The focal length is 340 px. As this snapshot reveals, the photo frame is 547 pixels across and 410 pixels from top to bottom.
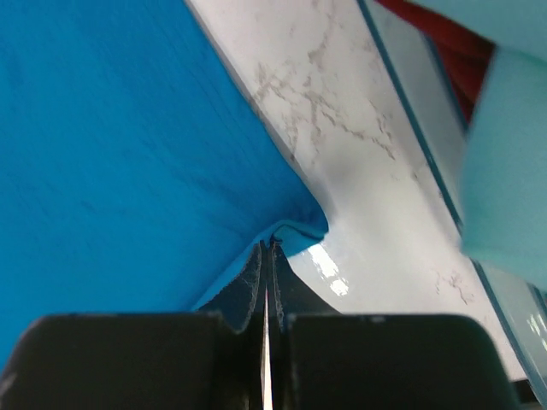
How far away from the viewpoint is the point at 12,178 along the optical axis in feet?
0.833

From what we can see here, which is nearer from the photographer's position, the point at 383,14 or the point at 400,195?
the point at 383,14

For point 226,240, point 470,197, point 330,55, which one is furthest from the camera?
point 226,240

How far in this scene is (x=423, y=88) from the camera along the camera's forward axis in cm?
8.6

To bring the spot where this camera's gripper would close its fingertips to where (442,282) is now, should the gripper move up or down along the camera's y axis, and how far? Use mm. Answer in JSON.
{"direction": "down", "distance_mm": 21}

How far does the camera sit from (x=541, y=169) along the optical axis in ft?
0.200

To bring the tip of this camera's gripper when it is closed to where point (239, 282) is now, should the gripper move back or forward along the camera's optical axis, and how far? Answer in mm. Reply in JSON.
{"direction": "back", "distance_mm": 50}

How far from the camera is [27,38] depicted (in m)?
0.209

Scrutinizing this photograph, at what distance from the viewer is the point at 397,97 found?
15.9 centimetres

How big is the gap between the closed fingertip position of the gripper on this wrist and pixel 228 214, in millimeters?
66

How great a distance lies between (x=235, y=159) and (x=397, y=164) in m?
0.089

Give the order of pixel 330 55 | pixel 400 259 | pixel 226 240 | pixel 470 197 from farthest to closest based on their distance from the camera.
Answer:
pixel 226 240, pixel 400 259, pixel 330 55, pixel 470 197

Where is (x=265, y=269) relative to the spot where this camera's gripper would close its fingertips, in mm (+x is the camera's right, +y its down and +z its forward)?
(0, 1, -37)

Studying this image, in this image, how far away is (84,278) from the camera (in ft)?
0.879

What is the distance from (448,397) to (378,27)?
0.083 meters

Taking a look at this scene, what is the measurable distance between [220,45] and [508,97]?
15.0 cm

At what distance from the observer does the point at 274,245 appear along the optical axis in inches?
5.62

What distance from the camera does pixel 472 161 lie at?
0.070m

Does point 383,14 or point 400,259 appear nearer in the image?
point 383,14

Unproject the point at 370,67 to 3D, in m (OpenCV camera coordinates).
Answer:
(0.047, -0.066, 0.159)

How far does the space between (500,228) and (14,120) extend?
29.1 cm

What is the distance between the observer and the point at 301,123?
0.582 ft

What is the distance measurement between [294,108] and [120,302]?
0.671 ft

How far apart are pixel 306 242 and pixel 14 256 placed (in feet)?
0.848

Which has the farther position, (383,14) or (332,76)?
(332,76)

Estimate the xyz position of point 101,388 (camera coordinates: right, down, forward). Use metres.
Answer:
(-0.015, 0.016, 0.029)

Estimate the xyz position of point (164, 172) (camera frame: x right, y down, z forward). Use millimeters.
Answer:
(-68, -21, 211)
